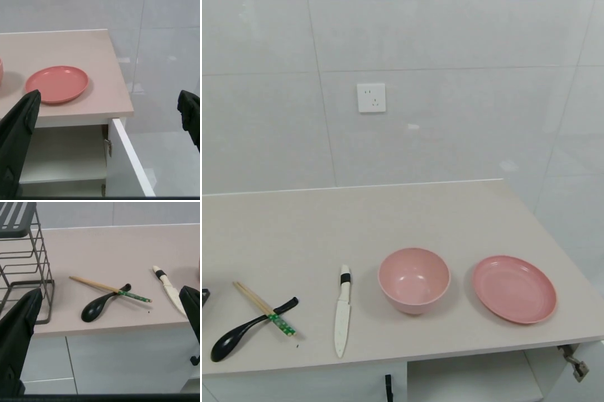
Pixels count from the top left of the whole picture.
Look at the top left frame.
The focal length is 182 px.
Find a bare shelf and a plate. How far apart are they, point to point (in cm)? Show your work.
Bare shelf: at (62, 163), depth ≈ 70.5 cm
Plate: at (57, 83), depth ≈ 50.9 cm
Difference across the image ≈ 29.5 cm
Depth difference = 70.5 - 50.9 = 19.6 cm
Distance = √(difference across the image² + depth difference²) = √(29.5² + 19.6²) = 35.4 cm
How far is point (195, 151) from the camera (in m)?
1.164
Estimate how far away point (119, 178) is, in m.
0.450
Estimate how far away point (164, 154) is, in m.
1.158
